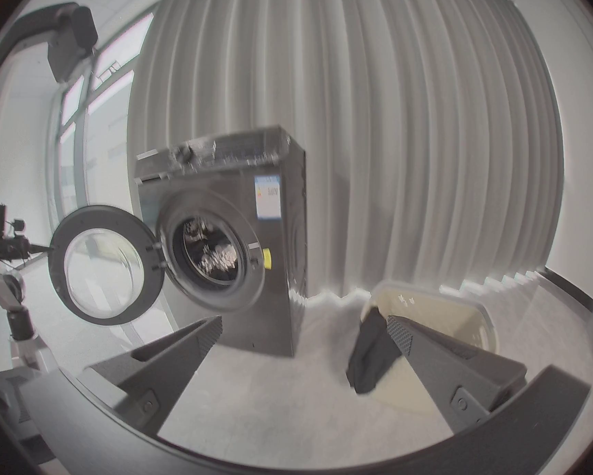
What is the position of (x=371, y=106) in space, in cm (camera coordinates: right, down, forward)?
(36.3, -64.3, 70.1)

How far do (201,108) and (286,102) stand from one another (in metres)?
0.472

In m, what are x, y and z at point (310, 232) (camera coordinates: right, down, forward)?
(0.070, -0.028, 0.897)

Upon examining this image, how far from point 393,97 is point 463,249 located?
0.939 metres

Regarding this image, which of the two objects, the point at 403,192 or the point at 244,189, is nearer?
the point at 244,189

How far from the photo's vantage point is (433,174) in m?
0.699

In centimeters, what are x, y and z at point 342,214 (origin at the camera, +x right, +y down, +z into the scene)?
(23.0, -11.4, 87.3)

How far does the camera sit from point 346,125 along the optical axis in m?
0.713

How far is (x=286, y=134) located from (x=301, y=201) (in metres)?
0.318

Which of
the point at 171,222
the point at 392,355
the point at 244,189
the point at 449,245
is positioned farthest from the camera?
the point at 449,245

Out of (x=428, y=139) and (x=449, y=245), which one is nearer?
(x=428, y=139)

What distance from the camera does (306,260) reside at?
0.925 m

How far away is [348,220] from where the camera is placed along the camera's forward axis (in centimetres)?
84.9

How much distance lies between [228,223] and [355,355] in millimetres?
496

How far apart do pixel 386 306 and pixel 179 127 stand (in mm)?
1348

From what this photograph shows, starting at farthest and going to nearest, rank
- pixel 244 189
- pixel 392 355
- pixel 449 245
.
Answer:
pixel 449 245, pixel 244 189, pixel 392 355

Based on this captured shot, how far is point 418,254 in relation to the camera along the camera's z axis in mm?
842

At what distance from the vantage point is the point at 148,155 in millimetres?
477

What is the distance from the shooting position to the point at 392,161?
73.3 centimetres

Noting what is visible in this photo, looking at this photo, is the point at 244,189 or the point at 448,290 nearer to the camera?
the point at 244,189

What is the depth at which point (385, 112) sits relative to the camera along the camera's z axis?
2.213 ft

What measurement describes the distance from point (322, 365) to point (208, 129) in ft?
4.145

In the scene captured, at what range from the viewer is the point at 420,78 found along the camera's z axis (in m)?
0.560
